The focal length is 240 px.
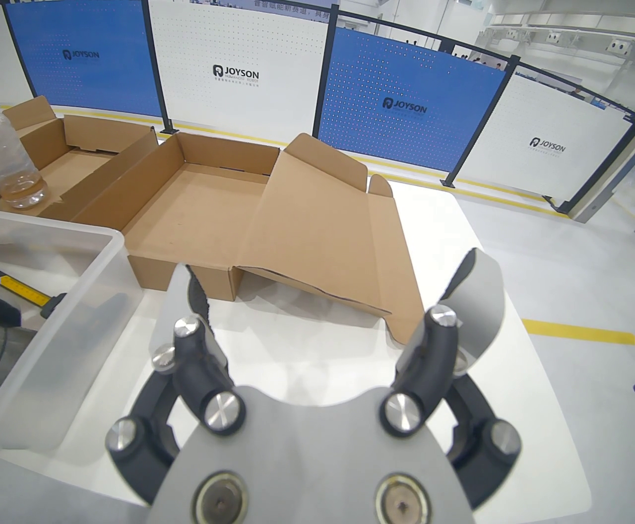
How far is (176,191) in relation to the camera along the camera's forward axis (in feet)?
1.44

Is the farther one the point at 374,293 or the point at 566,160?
the point at 566,160

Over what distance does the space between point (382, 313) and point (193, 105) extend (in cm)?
270.8

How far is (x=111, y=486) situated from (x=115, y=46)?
301.7 centimetres

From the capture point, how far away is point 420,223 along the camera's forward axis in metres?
0.49

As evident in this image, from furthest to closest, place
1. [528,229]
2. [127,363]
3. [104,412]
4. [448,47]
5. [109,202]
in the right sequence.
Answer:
[528,229] > [448,47] > [109,202] > [127,363] > [104,412]

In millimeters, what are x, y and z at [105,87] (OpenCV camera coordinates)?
(-2020, -1579, 2078)

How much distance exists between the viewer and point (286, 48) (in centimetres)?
183.0

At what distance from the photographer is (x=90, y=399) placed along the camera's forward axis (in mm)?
211

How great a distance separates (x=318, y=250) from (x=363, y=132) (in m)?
2.27

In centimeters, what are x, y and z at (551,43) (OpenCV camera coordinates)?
(233.1, -207.3, 205.6)

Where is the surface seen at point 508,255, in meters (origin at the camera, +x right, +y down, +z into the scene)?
(1.389, 0.025, 1.675)

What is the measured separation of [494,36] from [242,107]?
105.49 inches

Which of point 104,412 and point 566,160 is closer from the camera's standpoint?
point 104,412

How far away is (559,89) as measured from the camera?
1.77m

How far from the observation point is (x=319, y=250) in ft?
1.08

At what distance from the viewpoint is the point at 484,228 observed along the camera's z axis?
6.171 feet

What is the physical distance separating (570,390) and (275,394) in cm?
157.8

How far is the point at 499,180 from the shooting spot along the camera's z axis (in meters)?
2.35

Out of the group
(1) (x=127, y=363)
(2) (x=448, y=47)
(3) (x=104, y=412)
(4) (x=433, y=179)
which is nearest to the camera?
(3) (x=104, y=412)

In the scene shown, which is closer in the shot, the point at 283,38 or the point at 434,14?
the point at 283,38

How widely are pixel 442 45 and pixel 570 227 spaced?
6.714ft

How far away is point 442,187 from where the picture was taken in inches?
90.70
